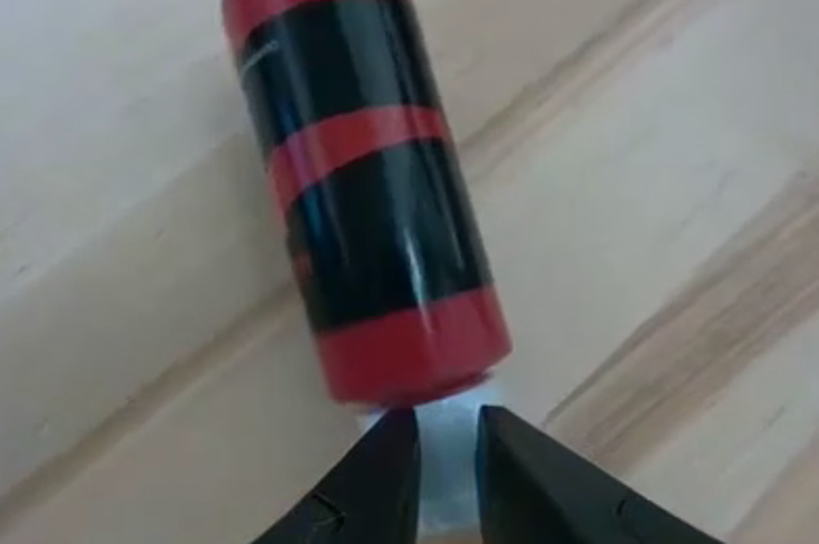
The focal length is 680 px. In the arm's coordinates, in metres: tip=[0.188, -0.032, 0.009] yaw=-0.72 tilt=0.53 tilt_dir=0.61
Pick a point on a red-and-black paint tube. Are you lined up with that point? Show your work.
Red-and-black paint tube: pixel (369, 168)
Spot straight below the gripper: (442, 431)
Error right in the image ≈ -0.014 m
Error up in the image ≈ 0.043 m
Image right, in the arm's axes = (cos(yaw), sin(yaw)) = (cos(-0.72), sin(-0.72)) = (0.752, -0.659)
Image up, in the arm's axes = (-sin(yaw), cos(yaw)) = (0.659, 0.752)
Move = error right · image right + error up · image up = -0.014 · (0.752, -0.659) + 0.043 · (0.659, 0.752) = (0.018, 0.042) m
Goal = tip + move = (0.188, -0.032) + (0.018, 0.042) = (0.206, 0.010) m
Distance to move = √(0.018² + 0.042²) = 0.046 m
Lined up (within 0.02 m)? 0.046 ≥ 0.02, so no
